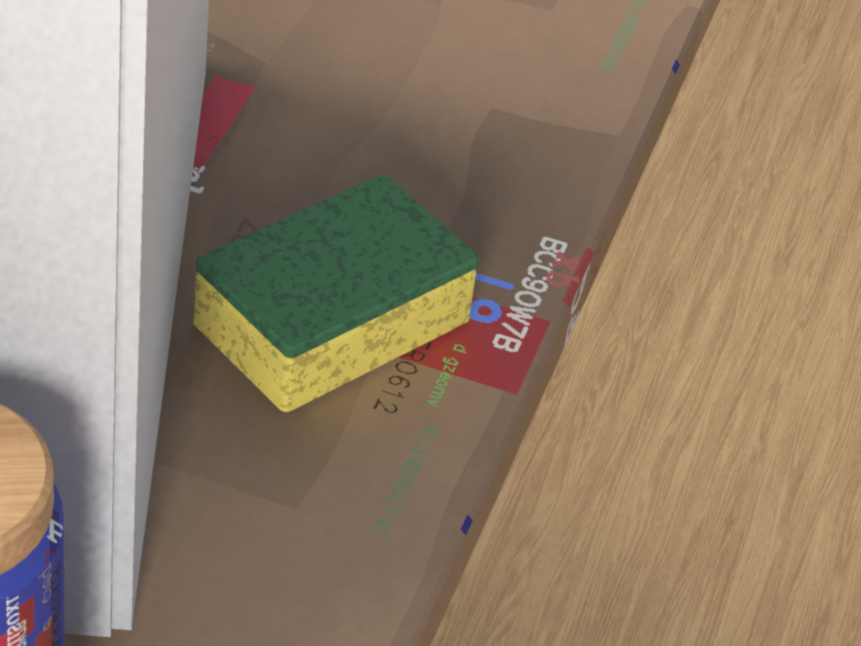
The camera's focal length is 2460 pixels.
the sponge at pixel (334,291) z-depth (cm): 87.4
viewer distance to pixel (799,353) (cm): 228.3
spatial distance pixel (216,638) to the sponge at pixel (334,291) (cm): 14.1
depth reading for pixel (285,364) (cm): 85.7
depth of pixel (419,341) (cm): 90.2
